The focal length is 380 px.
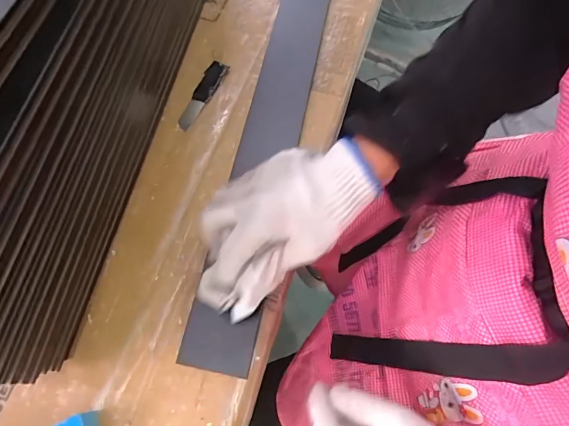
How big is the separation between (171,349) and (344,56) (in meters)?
0.385

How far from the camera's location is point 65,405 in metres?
0.303

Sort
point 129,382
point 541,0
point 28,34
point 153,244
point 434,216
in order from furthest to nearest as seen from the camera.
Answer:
point 434,216, point 153,244, point 129,382, point 541,0, point 28,34

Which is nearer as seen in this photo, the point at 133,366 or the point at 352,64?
the point at 133,366

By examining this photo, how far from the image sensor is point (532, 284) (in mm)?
308

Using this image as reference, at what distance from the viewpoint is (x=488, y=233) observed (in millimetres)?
335

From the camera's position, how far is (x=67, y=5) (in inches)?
10.66

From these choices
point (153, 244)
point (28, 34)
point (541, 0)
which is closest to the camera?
point (28, 34)

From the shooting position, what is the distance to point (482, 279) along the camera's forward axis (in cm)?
32.6

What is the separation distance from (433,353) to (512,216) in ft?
0.498

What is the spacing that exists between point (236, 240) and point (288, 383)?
318 millimetres

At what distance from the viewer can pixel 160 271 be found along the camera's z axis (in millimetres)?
356

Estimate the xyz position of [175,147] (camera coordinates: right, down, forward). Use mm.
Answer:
(-121, -72, 420)

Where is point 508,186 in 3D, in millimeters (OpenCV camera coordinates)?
(201, -23, 352)

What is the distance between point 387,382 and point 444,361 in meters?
0.086

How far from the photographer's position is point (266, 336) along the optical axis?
336 millimetres

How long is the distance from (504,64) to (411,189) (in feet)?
0.358

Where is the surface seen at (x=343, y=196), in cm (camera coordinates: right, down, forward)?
(4.5, -1.3, 29.9)

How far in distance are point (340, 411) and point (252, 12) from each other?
19.00 inches

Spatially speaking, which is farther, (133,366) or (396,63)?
(396,63)

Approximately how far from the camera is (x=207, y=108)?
1.452 ft

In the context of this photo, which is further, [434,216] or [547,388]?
[434,216]

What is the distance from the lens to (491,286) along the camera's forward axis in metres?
0.318
